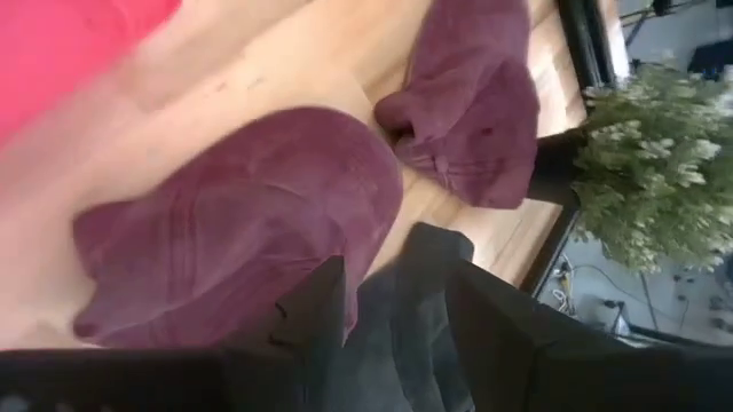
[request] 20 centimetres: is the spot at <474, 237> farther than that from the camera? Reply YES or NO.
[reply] YES
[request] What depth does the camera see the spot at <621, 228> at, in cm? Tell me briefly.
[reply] Looking through the camera, the spot at <621, 228> is about 30.2 centimetres away.
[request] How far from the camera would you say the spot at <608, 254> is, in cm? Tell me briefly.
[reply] Looking through the camera, the spot at <608, 254> is about 33.6 centimetres away.
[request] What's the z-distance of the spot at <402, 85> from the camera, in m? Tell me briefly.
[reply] The spot at <402, 85> has a depth from the camera of 0.318 metres.
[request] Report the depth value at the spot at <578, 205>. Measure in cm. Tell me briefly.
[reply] The distance between the lens and the spot at <578, 205> is 33.2 centimetres.
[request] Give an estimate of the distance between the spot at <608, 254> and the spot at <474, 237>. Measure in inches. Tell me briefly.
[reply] Going straight from the spot at <608, 254> to the spot at <474, 237> covers 4.8 inches.
